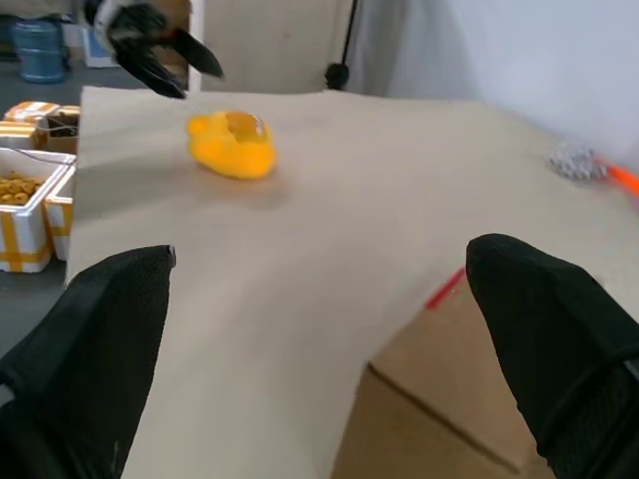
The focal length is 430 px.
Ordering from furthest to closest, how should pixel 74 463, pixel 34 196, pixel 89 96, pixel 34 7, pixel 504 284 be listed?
pixel 34 196 → pixel 89 96 → pixel 34 7 → pixel 504 284 → pixel 74 463

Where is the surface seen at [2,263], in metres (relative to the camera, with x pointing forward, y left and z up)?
(1.150, 0.877, -0.065)

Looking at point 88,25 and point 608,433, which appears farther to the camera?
point 88,25

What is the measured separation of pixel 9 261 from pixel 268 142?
1.081 metres

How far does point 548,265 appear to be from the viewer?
0.075 metres

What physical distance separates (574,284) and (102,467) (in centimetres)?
8.0

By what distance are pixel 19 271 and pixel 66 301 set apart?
4.514ft

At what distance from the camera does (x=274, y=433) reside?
0.233 meters

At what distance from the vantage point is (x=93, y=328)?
63 millimetres

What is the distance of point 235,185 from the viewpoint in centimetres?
46.4

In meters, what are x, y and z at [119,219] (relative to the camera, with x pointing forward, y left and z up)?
(0.377, 0.179, 0.018)

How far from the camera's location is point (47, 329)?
61mm

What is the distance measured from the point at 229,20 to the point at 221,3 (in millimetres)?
36

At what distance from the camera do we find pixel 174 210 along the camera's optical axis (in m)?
0.403

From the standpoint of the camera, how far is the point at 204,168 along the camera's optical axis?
480 mm

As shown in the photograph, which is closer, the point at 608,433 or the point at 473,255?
the point at 608,433

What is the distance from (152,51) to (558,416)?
470mm

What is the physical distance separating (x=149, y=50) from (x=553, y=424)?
1.533ft

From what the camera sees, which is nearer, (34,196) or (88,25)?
(88,25)

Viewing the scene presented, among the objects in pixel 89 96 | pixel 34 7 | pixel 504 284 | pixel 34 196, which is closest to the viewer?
pixel 504 284

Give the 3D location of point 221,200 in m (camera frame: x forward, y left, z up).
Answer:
(0.434, 0.100, 0.040)

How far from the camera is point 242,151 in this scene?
430 millimetres

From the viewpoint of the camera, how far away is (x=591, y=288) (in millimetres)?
69
